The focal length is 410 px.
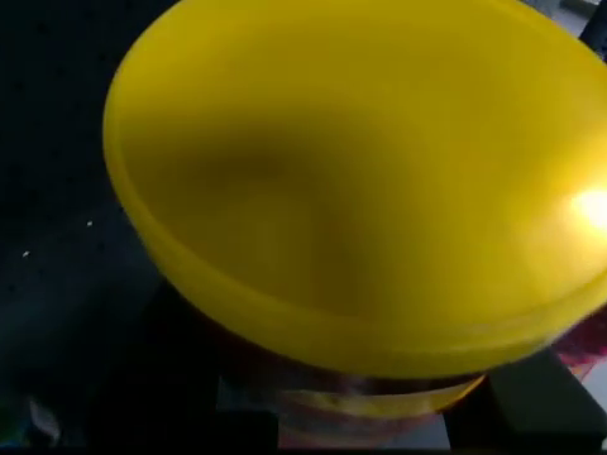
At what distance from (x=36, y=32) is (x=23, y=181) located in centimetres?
9.9

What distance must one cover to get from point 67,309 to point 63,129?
141mm

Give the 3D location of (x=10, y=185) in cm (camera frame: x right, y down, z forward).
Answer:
(-19.8, -2.9, 27.1)

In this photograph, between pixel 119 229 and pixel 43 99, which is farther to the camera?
pixel 119 229

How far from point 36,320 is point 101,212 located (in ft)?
0.317

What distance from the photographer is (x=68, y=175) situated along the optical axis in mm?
293

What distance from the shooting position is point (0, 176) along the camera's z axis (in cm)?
26.4

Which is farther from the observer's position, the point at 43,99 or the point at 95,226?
the point at 95,226

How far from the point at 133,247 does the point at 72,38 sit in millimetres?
173

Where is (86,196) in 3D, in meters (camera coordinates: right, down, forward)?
(-0.167, -0.024, 0.312)

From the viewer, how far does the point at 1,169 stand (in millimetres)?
262

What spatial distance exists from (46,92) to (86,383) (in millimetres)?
195

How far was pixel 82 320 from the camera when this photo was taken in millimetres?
311

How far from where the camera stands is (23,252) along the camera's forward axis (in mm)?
304

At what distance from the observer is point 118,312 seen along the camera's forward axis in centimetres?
31.5

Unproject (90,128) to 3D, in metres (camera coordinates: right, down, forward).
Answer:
(-0.149, -0.069, 0.284)

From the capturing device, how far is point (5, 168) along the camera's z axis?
263 millimetres

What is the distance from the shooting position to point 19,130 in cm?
25.6

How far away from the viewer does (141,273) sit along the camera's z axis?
0.340m

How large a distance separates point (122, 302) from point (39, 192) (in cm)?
10.2
